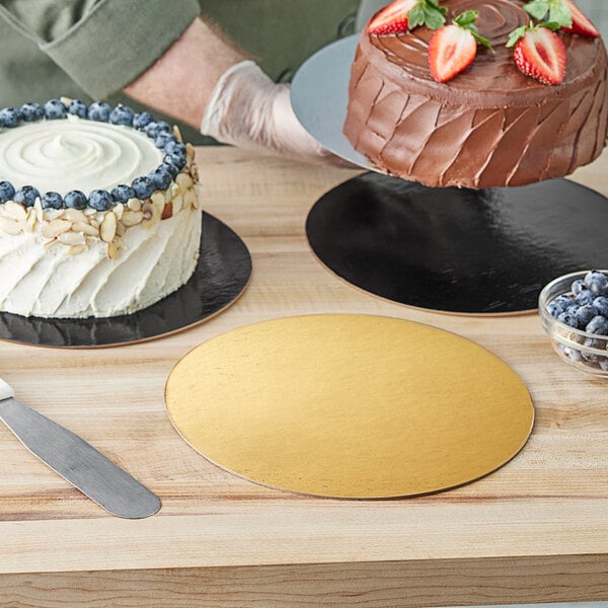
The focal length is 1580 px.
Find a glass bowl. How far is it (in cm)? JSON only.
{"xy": [571, 336], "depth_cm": 103.5}
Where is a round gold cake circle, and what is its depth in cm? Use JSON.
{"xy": [351, 405], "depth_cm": 100.2}
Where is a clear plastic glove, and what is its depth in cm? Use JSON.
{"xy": [259, 118], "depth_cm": 131.2}
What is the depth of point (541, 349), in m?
1.075
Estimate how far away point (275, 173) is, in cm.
128.9
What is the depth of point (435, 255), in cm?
118.1
